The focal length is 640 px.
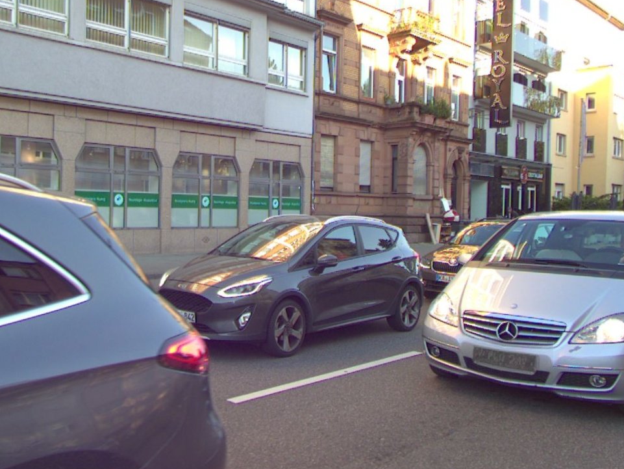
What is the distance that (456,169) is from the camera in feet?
113

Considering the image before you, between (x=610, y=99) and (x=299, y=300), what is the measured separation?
43764mm

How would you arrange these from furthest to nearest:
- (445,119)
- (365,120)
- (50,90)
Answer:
(445,119), (365,120), (50,90)

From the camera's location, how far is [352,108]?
26452 millimetres

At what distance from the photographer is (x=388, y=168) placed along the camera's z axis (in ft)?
93.3

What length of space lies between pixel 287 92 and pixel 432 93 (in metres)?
10.3

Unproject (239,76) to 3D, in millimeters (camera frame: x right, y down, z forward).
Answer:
(-2329, -4892, 20535)

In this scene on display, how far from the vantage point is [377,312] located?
8382mm

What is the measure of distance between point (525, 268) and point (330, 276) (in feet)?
7.15

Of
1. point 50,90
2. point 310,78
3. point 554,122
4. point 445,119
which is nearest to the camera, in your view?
point 50,90

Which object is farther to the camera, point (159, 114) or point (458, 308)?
point (159, 114)

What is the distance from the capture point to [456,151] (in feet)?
109

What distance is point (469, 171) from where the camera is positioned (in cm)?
3426

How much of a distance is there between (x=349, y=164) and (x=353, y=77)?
11.0 feet

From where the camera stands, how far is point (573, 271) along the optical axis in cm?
589

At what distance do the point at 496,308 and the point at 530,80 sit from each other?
37.4 m

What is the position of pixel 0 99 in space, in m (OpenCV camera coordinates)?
(-7.52, -3.16, 14.52)

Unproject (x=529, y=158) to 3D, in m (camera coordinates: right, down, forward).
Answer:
(12.29, -4.29, 40.22)

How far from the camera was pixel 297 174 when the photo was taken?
962 inches

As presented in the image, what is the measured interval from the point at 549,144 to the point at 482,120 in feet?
28.7

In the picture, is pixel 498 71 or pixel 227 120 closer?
pixel 227 120

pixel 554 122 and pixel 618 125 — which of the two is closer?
pixel 554 122

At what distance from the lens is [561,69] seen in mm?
44026
